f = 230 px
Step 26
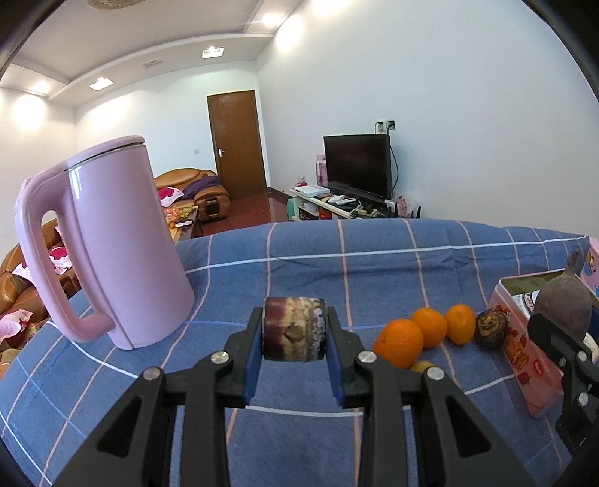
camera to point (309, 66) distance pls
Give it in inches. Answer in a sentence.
Seen from the camera, point (309, 66) lies at a depth of 73.8 inches.

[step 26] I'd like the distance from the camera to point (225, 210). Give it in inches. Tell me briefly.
The depth of point (225, 210) is 118.4 inches.

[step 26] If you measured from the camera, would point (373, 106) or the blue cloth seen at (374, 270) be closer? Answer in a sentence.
Between point (373, 106) and the blue cloth seen at (374, 270), the lens is nearest to the blue cloth seen at (374, 270).

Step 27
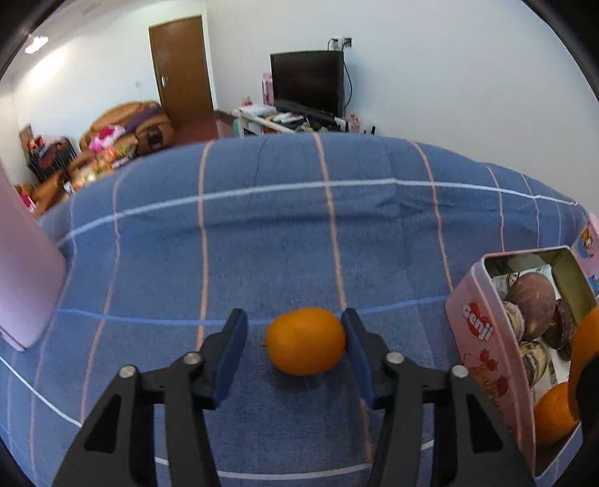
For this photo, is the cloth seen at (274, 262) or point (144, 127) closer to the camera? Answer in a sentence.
Checking the cloth seen at (274, 262) against point (144, 127), the one with less depth is the cloth seen at (274, 262).

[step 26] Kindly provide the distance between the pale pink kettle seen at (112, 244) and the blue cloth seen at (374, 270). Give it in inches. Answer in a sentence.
Between the pale pink kettle seen at (112, 244) and the blue cloth seen at (374, 270), the distance is 10.7 inches.

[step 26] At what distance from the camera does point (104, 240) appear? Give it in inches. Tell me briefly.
Point (104, 240) is at a depth of 6.1 inches.

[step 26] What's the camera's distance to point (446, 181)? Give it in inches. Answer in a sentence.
The distance between the camera and point (446, 181) comes out to 42.1 inches.

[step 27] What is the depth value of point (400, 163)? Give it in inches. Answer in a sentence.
The distance between the camera and point (400, 163) comes out to 6.1 inches.

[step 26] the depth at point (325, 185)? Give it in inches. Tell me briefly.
The picture puts point (325, 185) at a depth of 84.7 inches.

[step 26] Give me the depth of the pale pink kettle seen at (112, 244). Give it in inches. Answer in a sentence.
Measured from the camera, the pale pink kettle seen at (112, 244) is 6.4 inches away.

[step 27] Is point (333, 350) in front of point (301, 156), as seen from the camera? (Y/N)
Y

